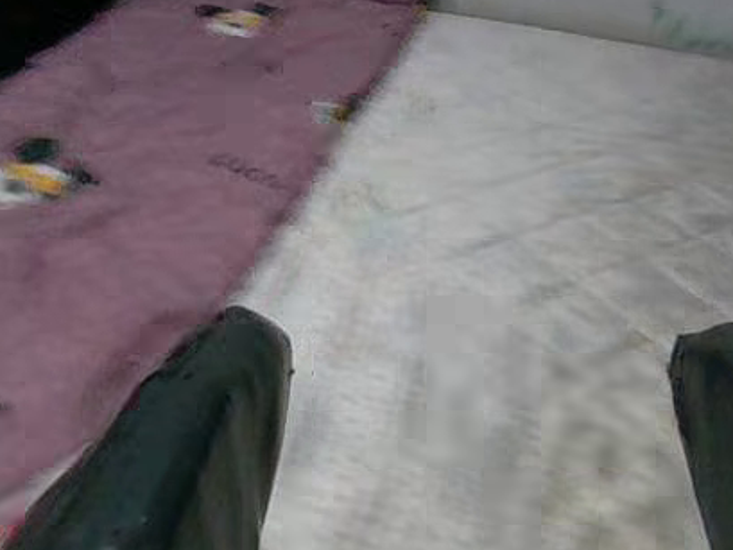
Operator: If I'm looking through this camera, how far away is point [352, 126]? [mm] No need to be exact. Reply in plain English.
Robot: About 959 millimeters from the camera.
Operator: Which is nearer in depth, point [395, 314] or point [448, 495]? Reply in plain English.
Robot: Point [448, 495], by the look of it.
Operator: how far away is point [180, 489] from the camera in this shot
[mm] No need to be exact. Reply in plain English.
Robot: Maybe 63 millimeters.
